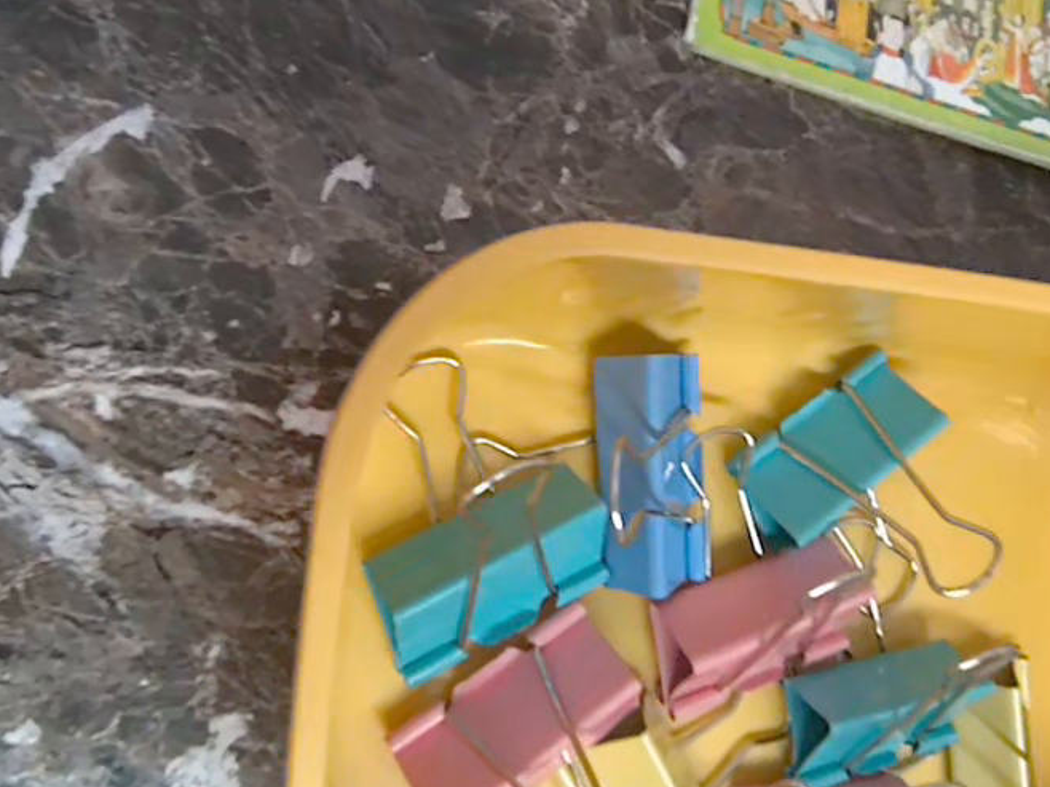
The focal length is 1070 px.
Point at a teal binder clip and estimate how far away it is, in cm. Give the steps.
Position in the image: (875, 707)
Endpoints: (791, 737), (1004, 679)
Span in the image = √((1004 - 791)² + (737 - 679)²) = 221 px
Real span ≈ 5.7 cm
Distance from the camera = focal length × real span / span in the image = 1070 × 5.7 / 221 = 27.6 cm
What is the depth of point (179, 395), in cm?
22.2
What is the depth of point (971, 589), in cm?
29.5
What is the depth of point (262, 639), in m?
0.23
